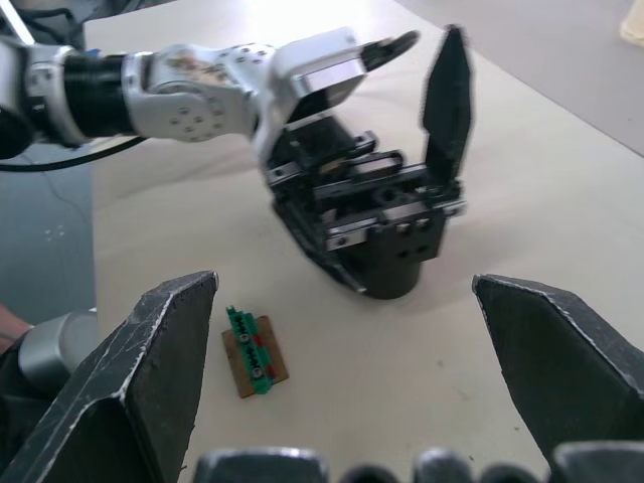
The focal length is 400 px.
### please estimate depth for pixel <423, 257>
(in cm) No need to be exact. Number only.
20

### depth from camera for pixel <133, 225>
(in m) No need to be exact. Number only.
0.29

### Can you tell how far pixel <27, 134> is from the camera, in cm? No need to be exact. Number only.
27

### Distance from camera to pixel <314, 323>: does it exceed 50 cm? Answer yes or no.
No

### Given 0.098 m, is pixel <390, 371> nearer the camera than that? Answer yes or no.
No

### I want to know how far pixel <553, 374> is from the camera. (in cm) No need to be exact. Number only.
7

